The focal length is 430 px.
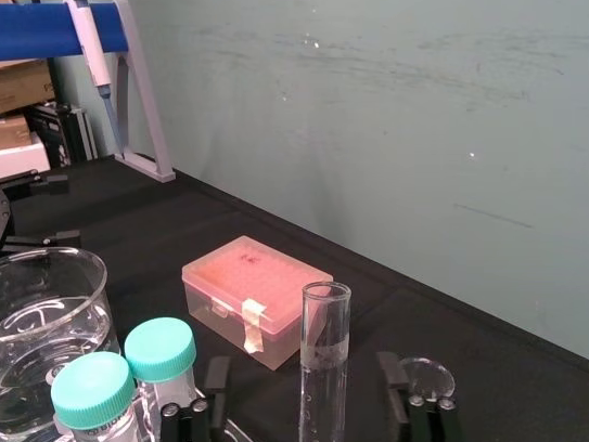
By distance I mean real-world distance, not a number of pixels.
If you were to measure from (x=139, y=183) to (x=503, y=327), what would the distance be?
56.8 centimetres

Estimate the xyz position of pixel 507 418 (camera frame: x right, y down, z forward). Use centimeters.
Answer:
(15.7, 14.7, 31.9)

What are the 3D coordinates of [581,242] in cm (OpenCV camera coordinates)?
(39.7, 2.9, 60.0)

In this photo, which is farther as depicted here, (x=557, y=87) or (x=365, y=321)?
(x=557, y=87)

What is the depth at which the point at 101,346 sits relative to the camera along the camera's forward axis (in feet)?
0.873

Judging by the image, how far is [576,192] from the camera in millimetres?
584

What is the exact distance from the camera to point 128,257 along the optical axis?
19.87 inches

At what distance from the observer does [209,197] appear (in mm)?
653

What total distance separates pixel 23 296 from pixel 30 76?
1675mm

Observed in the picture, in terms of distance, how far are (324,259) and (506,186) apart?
1.075ft

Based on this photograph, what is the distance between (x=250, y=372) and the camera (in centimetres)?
35.4

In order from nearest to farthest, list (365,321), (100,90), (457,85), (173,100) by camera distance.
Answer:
(365,321) → (100,90) → (457,85) → (173,100)

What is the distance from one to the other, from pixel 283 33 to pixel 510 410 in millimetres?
747

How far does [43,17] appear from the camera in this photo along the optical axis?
21.77 inches

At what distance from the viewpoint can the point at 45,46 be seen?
55.8 cm

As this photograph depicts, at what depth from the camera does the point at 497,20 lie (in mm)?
578

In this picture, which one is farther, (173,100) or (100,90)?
(173,100)

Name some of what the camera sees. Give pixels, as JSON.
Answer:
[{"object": "test tube", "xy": [324, 360]}]
